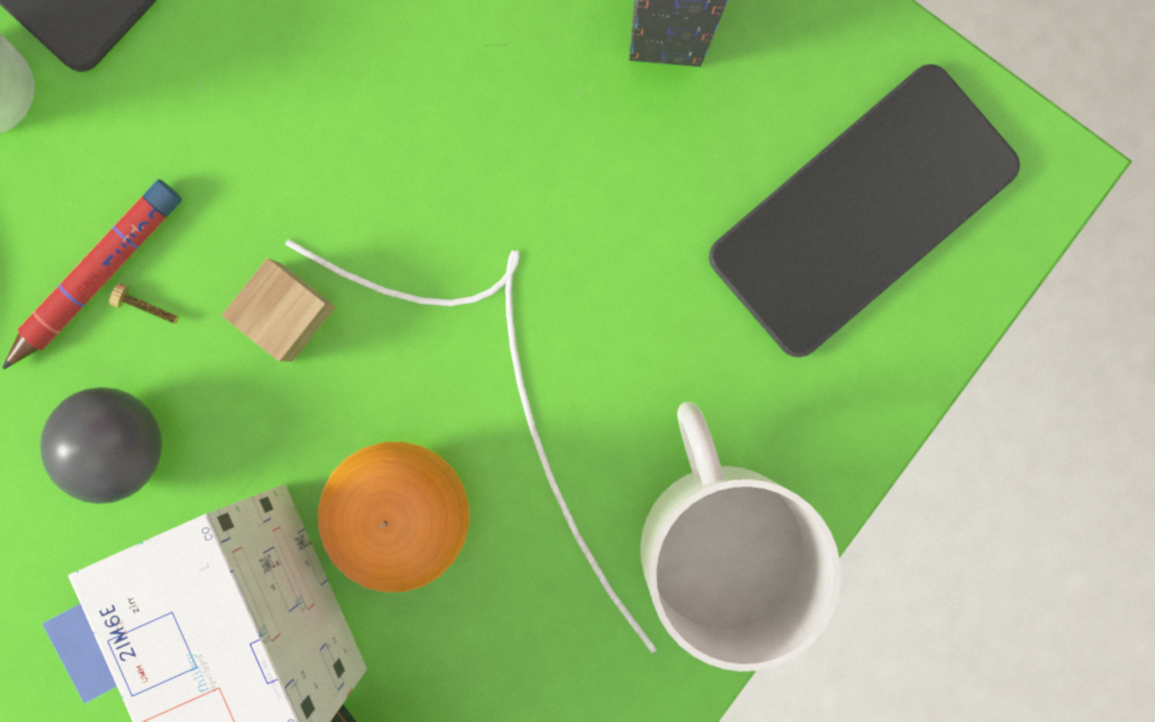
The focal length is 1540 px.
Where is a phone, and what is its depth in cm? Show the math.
Position in the image: (863, 210)
Edges: (748, 310), (980, 111)
Span in the image = √((980 - 748)² + (310 - 111)²) = 306 px
Physical span ≈ 15.3 cm
Depth = focal length × physical span / span in the image = 1540 × 15.3 / 306 = 77.0 cm
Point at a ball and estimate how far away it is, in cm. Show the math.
Position in the image: (100, 445)
Edges: (59, 487), (143, 403)
Span in the image = √((143 - 59)² + (487 - 403)²) = 119 px
Physical span ≈ 5.5 cm
Depth = focal length × physical span / span in the image = 1540 × 5.5 / 119 = 71.2 cm
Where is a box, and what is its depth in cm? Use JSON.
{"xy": [224, 620], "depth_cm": 61.3}
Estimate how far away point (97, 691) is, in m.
0.73
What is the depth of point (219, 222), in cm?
78.0
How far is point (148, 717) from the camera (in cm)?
61.2
